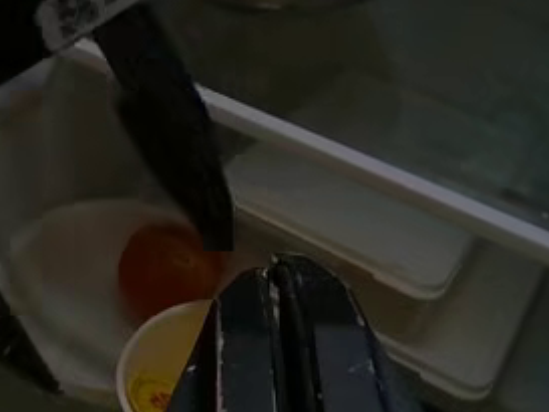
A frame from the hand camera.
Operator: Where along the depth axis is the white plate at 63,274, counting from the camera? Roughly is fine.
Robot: approximately 47 centimetres
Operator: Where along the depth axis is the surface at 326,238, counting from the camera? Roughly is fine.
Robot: approximately 45 centimetres
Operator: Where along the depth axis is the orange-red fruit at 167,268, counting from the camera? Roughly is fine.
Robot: approximately 47 centimetres
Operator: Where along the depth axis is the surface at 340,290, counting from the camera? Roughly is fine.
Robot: approximately 10 centimetres
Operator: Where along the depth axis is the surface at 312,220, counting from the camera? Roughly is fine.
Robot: approximately 45 centimetres
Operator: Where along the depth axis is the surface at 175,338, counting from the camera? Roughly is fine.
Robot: approximately 39 centimetres
